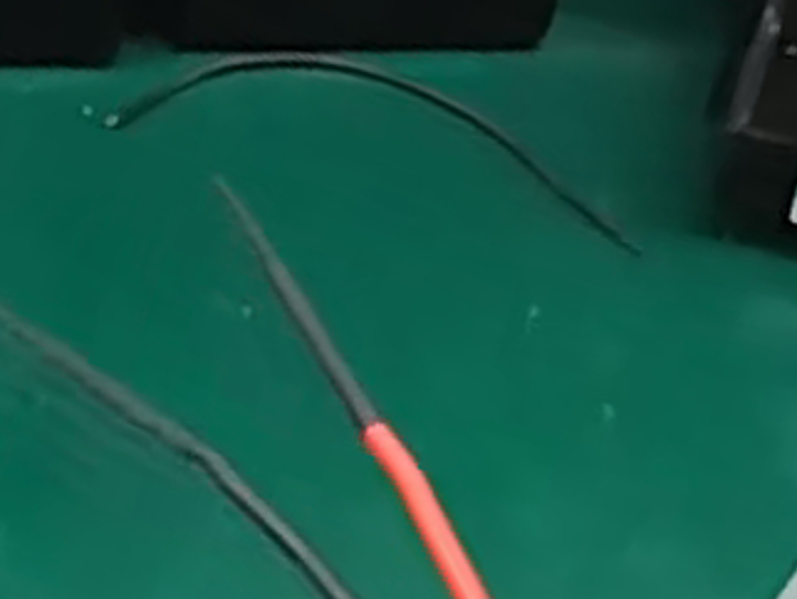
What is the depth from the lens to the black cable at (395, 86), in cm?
59.7
